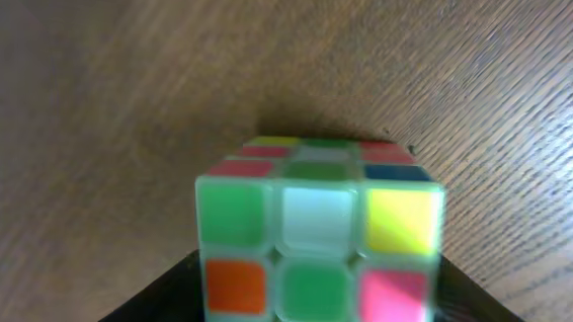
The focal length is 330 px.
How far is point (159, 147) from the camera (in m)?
0.135
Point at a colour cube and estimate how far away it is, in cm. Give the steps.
Pixel: (320, 209)
Endpoints: (199, 233), (439, 233)
Size in pixels = 439 - 199 = 240 px
Real size ≈ 5.5 cm
Distance = focal length * real size / size in pixels = 330 * 5.5 / 240 = 7.6 cm
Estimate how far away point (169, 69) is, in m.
0.129
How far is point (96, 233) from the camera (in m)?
0.146
